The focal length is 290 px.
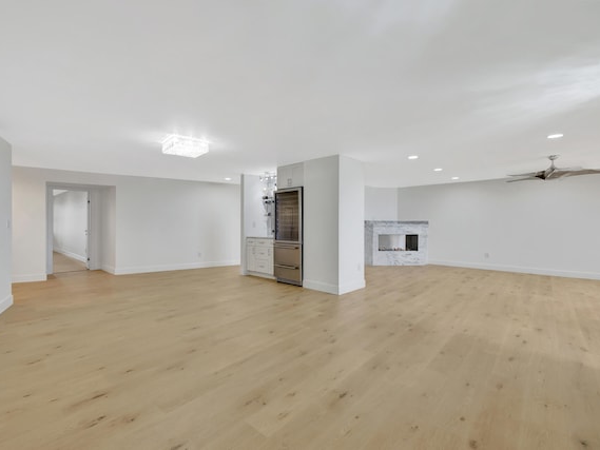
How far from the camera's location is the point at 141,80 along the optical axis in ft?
7.42

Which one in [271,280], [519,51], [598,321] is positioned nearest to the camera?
[519,51]

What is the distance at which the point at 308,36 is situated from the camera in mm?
1739

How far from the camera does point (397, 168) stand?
6.17 m

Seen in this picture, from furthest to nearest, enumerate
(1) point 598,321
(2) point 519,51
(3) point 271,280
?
(3) point 271,280
(1) point 598,321
(2) point 519,51

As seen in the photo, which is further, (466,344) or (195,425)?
(466,344)

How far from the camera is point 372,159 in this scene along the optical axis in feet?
17.3

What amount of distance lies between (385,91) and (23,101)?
3.40 meters

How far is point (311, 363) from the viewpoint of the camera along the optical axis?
2512 mm

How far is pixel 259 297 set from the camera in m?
4.73

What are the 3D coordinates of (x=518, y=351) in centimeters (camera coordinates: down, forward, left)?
(124, 284, -213)

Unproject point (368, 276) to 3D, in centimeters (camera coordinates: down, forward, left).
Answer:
(121, 671, -160)

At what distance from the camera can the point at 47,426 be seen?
1672 mm

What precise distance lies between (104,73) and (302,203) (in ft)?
12.3

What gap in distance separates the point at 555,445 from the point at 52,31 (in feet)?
12.3

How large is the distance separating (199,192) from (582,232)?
948 cm

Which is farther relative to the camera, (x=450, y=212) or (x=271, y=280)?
(x=450, y=212)

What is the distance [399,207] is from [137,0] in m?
9.39

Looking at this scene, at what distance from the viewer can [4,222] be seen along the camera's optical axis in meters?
3.89

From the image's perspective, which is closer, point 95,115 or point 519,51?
point 519,51

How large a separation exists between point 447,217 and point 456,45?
7752 millimetres

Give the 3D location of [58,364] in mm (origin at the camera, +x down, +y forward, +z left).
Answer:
(1215, 2436, 2107)

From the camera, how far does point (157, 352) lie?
2.69 metres
